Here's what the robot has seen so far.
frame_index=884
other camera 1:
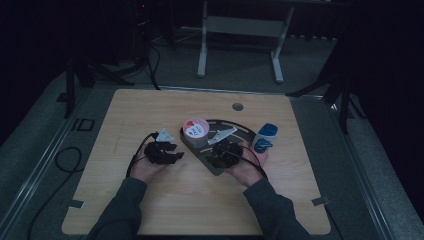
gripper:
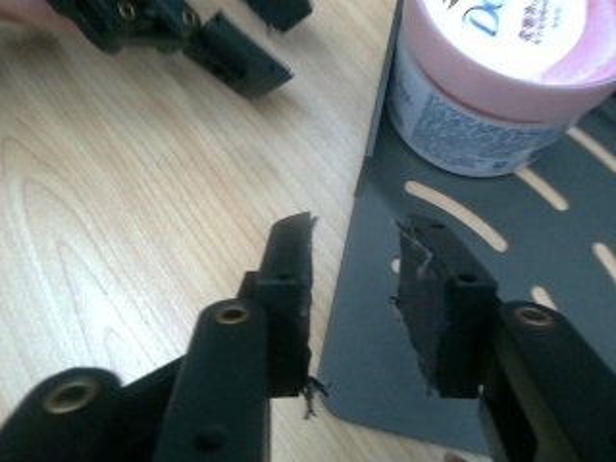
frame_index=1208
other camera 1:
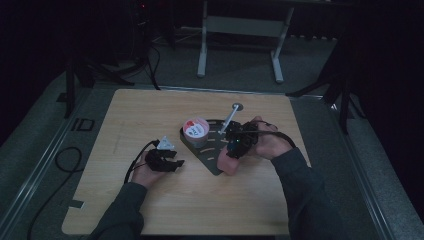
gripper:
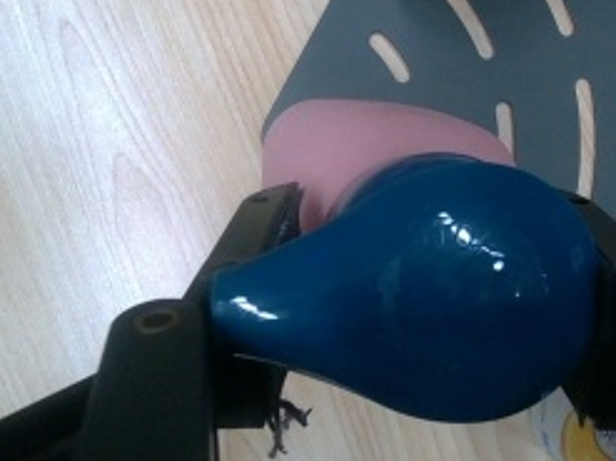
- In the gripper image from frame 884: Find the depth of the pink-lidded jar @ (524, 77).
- I'd say 143 millimetres.
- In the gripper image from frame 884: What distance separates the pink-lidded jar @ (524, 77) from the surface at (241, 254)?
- Somewhere around 135 millimetres.
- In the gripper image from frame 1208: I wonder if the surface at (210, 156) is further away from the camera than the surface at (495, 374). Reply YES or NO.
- YES
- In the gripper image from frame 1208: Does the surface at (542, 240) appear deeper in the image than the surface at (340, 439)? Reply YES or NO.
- NO
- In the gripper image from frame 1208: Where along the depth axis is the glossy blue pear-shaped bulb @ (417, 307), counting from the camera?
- Maybe 75 millimetres.
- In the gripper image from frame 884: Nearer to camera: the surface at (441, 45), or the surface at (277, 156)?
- The surface at (441, 45) is the nearer one.
